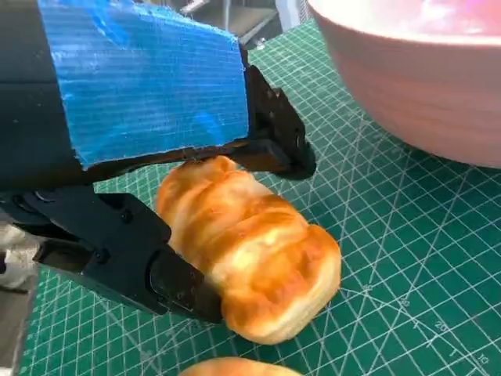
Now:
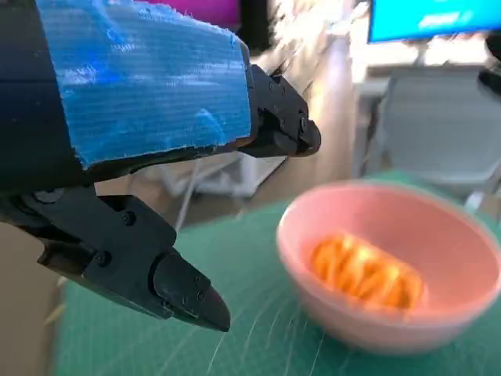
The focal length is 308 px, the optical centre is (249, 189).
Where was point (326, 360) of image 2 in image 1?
[417, 214]
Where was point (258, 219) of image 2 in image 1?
[289, 45]
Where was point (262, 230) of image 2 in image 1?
[295, 57]
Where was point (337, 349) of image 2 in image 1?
[437, 194]
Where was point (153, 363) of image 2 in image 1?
hidden
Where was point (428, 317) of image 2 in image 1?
out of view
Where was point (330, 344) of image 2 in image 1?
[423, 187]
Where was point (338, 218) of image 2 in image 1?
out of view
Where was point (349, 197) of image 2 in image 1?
out of view
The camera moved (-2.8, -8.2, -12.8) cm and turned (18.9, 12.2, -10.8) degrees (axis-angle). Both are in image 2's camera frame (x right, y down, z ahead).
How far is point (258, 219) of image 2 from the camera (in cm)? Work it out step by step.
Match in image 1: (289, 45)
Lens distortion: small
Without the rotation = (289, 45) rotated by (-18.9, -12.2, 10.8) degrees = (237, 159)
Shift in y = 159 − 219 = -60 px
Pixels from centre = 159 − 189 = -30 px
Depth = (focal length × move down − pixels from centre × move ahead) ÷ shift = (308 × (-8.2) − (-30) × (-12.8)) ÷ (-60) = (-2525.6 − 384) ÷ (-60) = -2909.6 ÷ (-60) = 48.5 cm
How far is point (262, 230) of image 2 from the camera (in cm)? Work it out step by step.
Match in image 1: (295, 57)
Lens distortion: small
Without the rotation = (295, 57) rotated by (-18.9, -12.2, 10.8) degrees = (241, 170)
Shift in y = 170 − 230 = -60 px
Pixels from centre = 170 − 189 = -19 px
Depth = (focal length × move down − pixels from centre × move ahead) ÷ shift = (308 × (-8.2) − (-19) × (-12.8)) ÷ (-60) = (-2525.6 − 243.2) ÷ (-60) = -2768.8 ÷ (-60) = 46.1 cm
